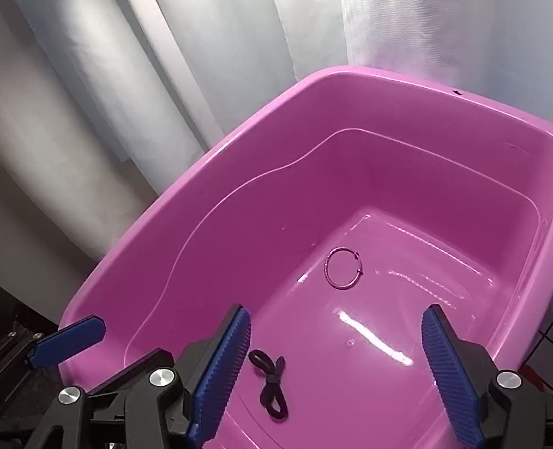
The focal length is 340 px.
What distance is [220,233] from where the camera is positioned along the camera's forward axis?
30.9 centimetres

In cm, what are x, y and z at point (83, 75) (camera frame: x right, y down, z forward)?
(-23.8, -17.4, 32.3)

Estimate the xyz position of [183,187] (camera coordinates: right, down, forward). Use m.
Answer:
(-0.078, -0.031, 0.272)

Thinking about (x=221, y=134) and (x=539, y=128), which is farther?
(x=221, y=134)

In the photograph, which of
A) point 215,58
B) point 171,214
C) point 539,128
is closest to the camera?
point 539,128

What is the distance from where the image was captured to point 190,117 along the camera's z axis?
47.1cm

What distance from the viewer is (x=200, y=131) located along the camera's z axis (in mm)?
471

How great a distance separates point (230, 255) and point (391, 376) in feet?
0.64

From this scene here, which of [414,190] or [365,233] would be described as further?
[365,233]

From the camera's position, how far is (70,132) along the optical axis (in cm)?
39.9

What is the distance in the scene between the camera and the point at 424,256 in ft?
1.11

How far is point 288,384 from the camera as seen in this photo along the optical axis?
0.32m

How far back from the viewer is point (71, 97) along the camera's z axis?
38.2 cm

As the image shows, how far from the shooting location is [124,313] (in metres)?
0.27

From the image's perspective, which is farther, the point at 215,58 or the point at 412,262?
the point at 215,58

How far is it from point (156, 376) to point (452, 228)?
0.31 m

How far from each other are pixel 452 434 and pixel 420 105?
0.24 m

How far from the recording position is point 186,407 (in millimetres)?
71

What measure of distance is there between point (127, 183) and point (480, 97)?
500 mm

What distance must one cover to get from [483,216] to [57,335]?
1.126 ft

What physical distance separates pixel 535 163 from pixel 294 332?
285mm

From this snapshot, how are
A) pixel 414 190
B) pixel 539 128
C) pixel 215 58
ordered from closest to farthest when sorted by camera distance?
pixel 539 128 → pixel 414 190 → pixel 215 58

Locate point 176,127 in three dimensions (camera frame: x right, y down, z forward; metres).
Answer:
(-0.147, -0.139, 0.456)
